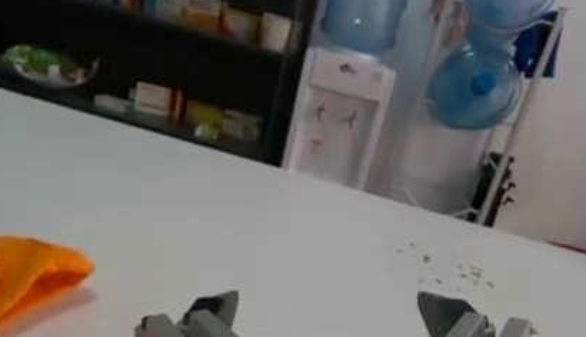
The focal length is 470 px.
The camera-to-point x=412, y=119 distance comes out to six feet.
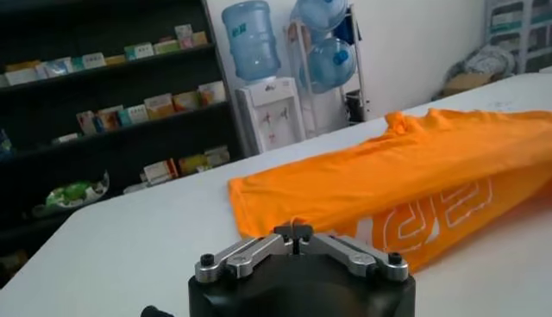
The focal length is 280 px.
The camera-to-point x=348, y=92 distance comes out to seven feet.
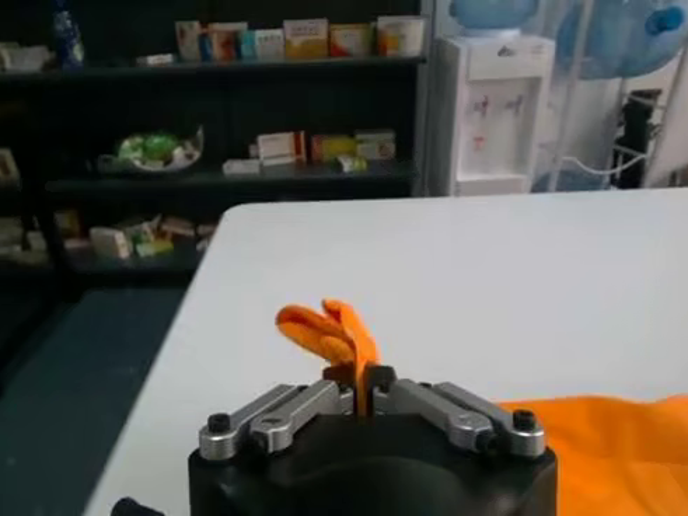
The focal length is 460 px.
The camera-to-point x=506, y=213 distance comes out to two feet.
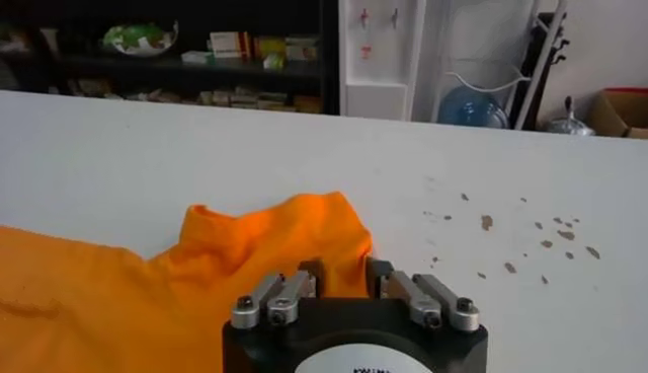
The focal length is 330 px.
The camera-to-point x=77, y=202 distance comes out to one foot.
